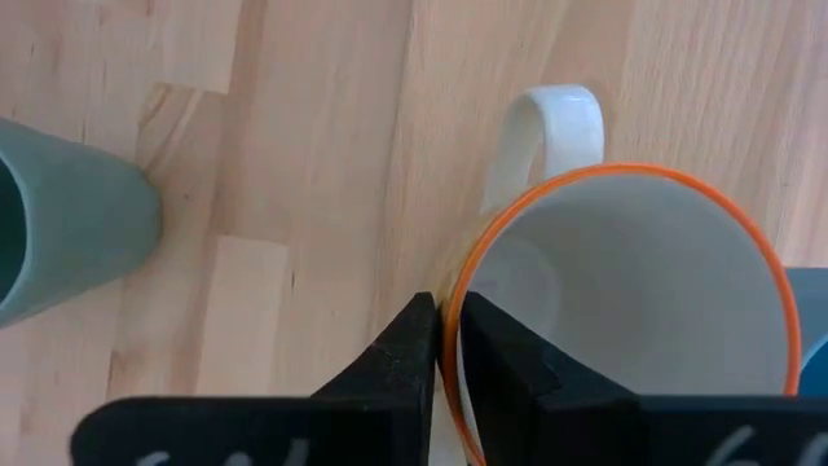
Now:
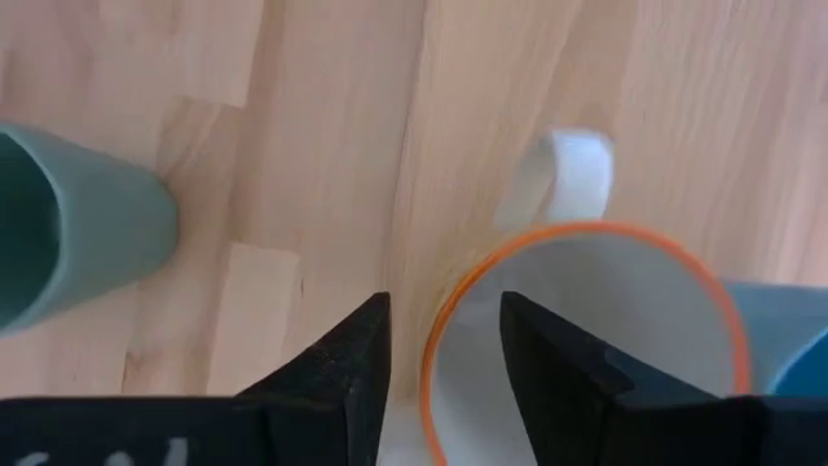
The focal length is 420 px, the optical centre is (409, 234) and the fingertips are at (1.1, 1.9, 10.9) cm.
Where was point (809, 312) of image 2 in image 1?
[823, 300]
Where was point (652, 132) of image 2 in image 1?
[655, 113]
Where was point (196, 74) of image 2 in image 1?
[175, 59]
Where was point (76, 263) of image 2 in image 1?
[46, 259]
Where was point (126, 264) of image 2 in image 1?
[103, 260]
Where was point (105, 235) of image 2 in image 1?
[77, 229]
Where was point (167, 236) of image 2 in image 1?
[149, 229]
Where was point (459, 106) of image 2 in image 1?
[452, 92]
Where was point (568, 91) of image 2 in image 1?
[567, 69]
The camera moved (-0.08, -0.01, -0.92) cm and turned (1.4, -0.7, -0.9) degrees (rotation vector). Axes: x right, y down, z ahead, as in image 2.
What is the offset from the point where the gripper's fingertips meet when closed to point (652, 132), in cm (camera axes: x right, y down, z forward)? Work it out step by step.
Same point in image 1: (655, 113)
Lens distortion: small
Corrected for the turn = (655, 113) rotated by (-1.4, 0.7, 0.9) degrees = (662, 127)
Disparity in x = 662 - 652 = 10 px
Pixels from centre = 662 - 409 = 253 px
Depth = (focal length × move right - pixels from centre × move ahead) / disparity = (420 × (-0.08) - 253 × (-0.92)) / 10 = (-33.6 - (-232.76)) / 10 = 199.16 / 10 = 19.9 cm
Right of the camera = (x - centre x) × depth / focal length = (652 - 409) × 19.9 / 420 = 11.5 cm
Down from the camera = (y - centre y) × depth / focal length = (132 - 234) × 19.9 / 420 = -4.8 cm
Offset = (right, down, depth) - fingertips = (11.5, -4.8, 19.9) - (1.1, 1.9, 10.9) = (10.4, -6.7, 9.0) cm
Would the fingertips close on that exact spot? no
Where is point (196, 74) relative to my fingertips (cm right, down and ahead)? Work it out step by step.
Same point in image 1: (175, 59)
Lens distortion: small
Corrected for the turn = (175, 59) rotated by (-1.4, 0.7, 0.9) degrees = (187, 68)
Disparity in x = 187 - 196 = -9 px, too small to triangulate
Depth by eye ≈ 24.3 cm
Right of the camera ≈ -12.5 cm
Down from the camera ≈ -9.3 cm
Offset = (right, down, depth) - fingertips = (-12.5, -9.3, 24.3) - (1.1, 1.9, 10.9) = (-13.6, -11.2, 13.4) cm
Would the fingertips close on that exact spot? no
